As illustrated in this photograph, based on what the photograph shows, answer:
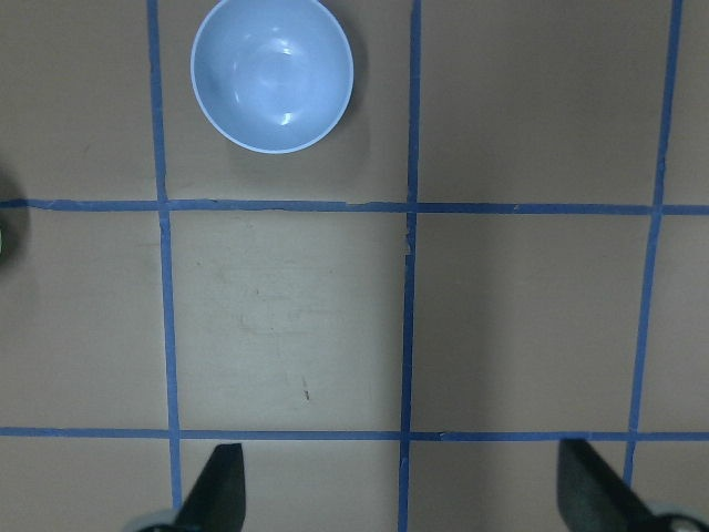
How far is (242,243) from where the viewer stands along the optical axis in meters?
0.506

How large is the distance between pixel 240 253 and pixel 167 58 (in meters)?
0.193

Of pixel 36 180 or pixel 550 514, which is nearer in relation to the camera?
pixel 36 180

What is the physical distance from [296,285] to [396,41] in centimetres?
25.0

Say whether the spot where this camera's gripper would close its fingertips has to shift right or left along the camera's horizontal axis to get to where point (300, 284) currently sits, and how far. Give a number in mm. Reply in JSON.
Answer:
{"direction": "left", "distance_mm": 69}

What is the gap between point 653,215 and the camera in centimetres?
50.5

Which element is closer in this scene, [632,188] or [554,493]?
[632,188]

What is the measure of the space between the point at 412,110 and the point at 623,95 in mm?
200

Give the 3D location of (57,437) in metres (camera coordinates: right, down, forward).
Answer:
(-0.315, 0.178, 0.538)

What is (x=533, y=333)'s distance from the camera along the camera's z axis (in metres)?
0.524

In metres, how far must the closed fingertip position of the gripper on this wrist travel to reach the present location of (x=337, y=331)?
0.363

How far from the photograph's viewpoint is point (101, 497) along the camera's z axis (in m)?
0.549

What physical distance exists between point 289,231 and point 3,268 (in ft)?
0.940

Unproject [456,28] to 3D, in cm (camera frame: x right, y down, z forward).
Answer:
(9.2, -22.2, 47.5)

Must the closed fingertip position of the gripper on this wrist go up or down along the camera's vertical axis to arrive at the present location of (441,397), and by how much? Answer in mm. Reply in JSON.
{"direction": "down", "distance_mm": 77}

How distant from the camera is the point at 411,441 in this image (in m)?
0.542

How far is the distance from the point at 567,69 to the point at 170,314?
45.2 centimetres

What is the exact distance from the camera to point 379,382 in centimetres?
53.1

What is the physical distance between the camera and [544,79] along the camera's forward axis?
1.584ft

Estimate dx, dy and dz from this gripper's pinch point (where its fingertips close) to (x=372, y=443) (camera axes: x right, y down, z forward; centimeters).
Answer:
(0.4, 12.8, 38.2)

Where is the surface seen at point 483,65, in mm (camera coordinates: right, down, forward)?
(118, -189, 480)

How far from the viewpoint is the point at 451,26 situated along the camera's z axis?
47.4 cm

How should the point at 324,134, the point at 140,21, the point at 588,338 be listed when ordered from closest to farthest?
the point at 324,134
the point at 140,21
the point at 588,338

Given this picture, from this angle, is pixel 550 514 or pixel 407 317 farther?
pixel 550 514

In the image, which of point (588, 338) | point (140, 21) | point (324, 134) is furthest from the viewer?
point (588, 338)

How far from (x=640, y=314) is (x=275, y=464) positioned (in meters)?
0.409

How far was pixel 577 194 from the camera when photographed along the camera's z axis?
1.644 feet
